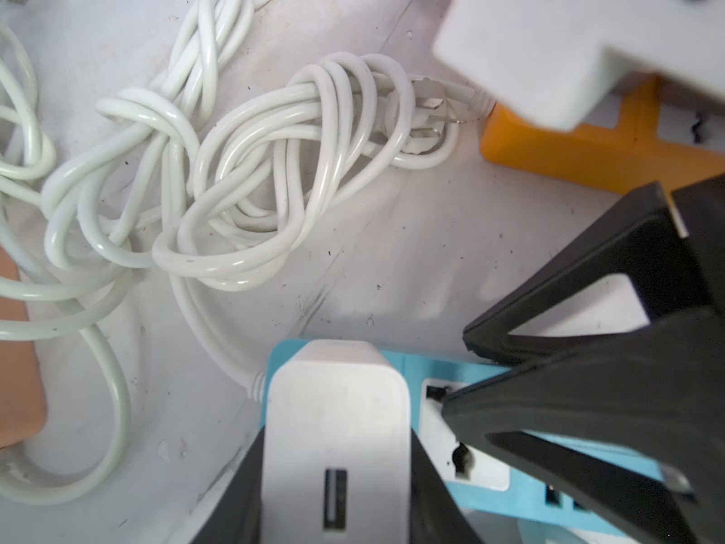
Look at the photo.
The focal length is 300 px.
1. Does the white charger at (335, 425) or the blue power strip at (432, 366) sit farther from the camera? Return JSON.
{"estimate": "blue power strip"}
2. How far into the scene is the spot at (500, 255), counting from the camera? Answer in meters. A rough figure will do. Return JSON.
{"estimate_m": 0.16}
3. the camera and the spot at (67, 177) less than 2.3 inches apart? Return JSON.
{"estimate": false}
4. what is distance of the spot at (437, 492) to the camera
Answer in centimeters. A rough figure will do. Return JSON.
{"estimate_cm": 7}
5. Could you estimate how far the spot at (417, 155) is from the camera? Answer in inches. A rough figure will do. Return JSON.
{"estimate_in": 6}
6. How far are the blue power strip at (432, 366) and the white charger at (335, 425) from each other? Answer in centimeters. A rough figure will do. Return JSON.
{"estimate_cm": 7}
